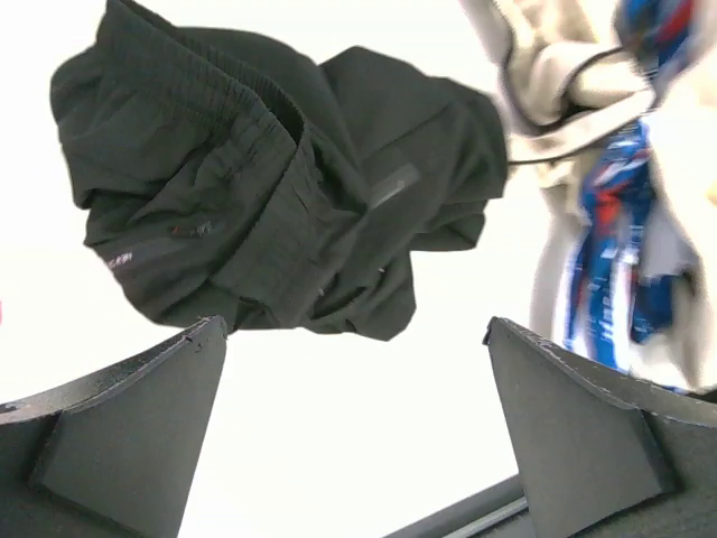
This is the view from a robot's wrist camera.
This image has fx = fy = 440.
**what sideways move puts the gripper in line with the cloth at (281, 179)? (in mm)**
Left: 45 millimetres.

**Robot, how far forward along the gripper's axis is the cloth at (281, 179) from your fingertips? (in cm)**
~12.4 centimetres.

